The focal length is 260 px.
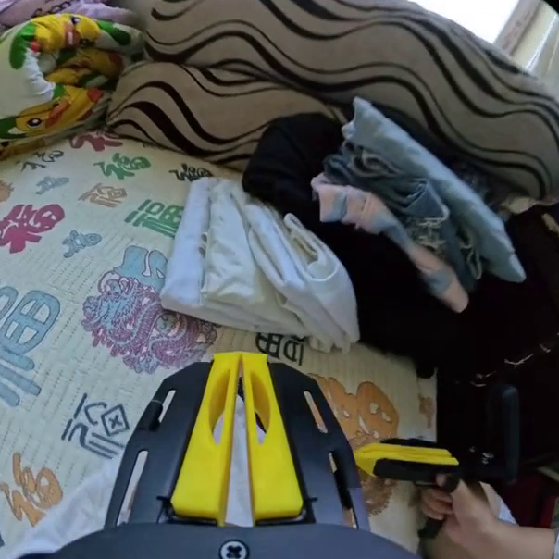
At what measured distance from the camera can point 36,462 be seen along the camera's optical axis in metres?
0.145

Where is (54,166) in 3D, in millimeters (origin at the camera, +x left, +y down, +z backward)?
(525, -325, -469)

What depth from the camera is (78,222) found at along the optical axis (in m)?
0.381

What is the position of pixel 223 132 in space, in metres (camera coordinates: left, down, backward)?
(0.127, -0.379, -0.614)

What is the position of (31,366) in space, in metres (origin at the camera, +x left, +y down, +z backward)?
(0.300, 0.085, -0.208)

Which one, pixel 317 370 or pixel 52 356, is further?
pixel 317 370

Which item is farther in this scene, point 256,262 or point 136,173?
point 136,173

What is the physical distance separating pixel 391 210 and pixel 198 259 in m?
0.276

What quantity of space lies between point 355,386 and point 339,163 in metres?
0.362

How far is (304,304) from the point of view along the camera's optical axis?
0.314 meters

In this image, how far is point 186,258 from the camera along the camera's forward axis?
36.3 cm

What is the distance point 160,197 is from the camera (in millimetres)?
500

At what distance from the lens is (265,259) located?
1.088 ft

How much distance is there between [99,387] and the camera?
0.764 feet

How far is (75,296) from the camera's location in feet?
0.956

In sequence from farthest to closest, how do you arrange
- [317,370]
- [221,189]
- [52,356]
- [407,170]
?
[221,189]
[317,370]
[407,170]
[52,356]

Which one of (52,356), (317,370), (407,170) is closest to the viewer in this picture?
(52,356)

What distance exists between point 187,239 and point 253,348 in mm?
197

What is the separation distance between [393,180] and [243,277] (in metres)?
0.243

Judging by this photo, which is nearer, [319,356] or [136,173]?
[319,356]

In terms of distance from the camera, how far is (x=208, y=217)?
1.406 feet

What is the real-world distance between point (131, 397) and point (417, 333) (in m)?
0.451

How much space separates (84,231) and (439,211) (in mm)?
533
